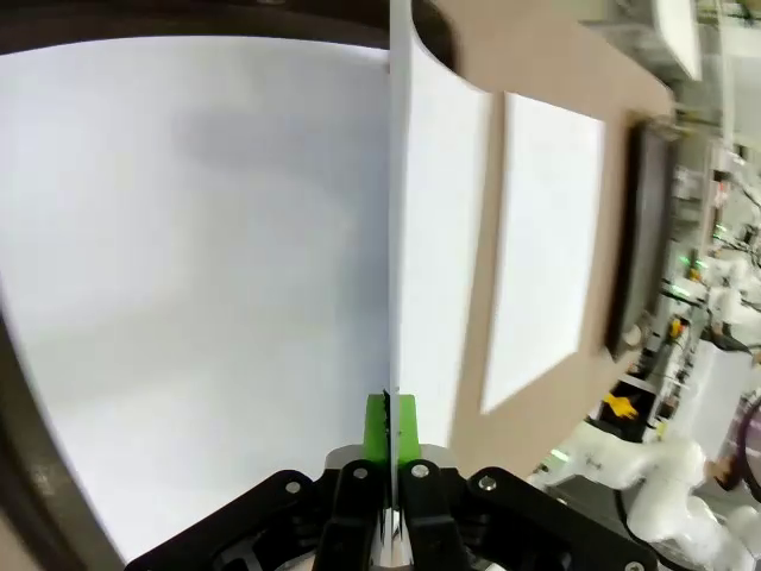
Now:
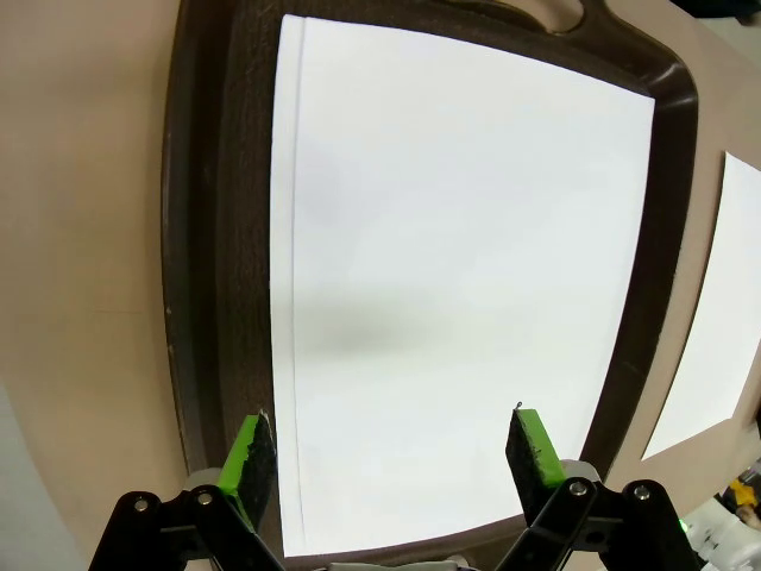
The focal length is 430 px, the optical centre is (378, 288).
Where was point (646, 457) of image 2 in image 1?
[486, 408]
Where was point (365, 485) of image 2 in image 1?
[181, 510]
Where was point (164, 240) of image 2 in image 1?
out of view
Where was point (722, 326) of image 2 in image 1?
[538, 264]
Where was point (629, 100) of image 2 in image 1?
[377, 52]
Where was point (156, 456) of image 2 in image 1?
out of view
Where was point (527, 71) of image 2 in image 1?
[244, 44]
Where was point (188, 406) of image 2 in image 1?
out of view
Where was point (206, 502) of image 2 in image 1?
on the gripper
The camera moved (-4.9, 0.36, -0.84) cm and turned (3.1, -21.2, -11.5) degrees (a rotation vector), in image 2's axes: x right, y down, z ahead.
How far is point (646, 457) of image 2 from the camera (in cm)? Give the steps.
Same point in image 1: (486, 408)
Lens distortion: too large to triangulate
Estimated depth ≈ 34.5 cm
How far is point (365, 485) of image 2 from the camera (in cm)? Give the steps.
Same point in image 1: (181, 510)
Lens distortion: too large to triangulate
Estimated depth ≈ 23.9 cm
